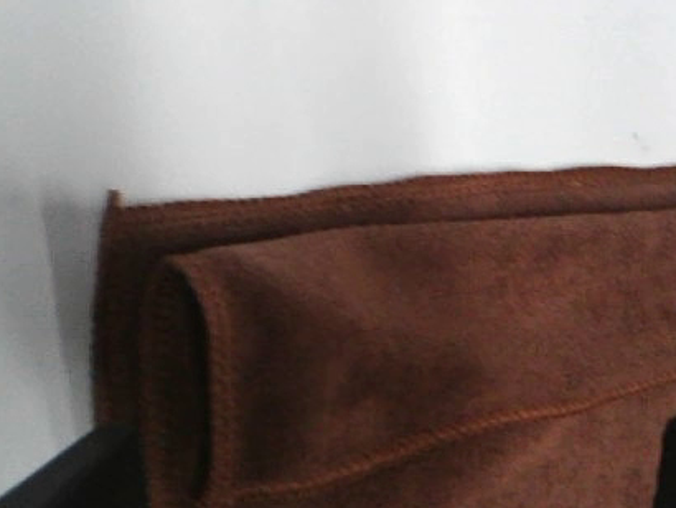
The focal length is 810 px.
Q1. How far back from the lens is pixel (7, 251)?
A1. 15.8 cm

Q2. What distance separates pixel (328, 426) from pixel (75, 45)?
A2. 9.3 cm

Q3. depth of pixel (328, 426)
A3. 17.3 cm

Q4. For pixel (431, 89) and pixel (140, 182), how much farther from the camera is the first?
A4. 3.5 cm

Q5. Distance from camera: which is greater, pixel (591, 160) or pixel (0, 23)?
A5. Pixel (591, 160)

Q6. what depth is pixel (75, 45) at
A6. 16.7 cm

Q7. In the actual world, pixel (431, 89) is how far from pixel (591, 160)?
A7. 5.6 cm

